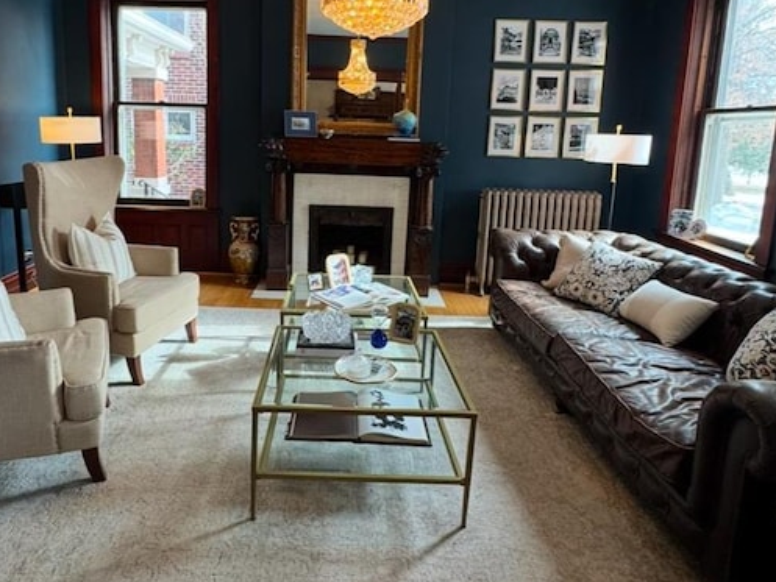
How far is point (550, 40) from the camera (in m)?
4.59
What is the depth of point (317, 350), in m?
2.46
